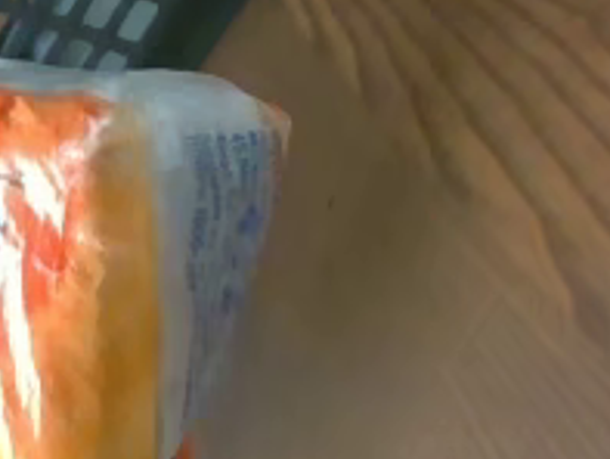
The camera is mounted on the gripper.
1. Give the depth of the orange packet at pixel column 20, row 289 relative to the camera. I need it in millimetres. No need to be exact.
73 mm
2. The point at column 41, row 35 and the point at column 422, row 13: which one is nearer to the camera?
The point at column 422, row 13
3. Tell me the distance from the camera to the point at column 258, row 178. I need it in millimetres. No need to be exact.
96 mm
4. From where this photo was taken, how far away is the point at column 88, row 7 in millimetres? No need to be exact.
532 mm
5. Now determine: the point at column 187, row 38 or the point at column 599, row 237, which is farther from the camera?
The point at column 187, row 38
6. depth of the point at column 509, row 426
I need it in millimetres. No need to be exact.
318 mm
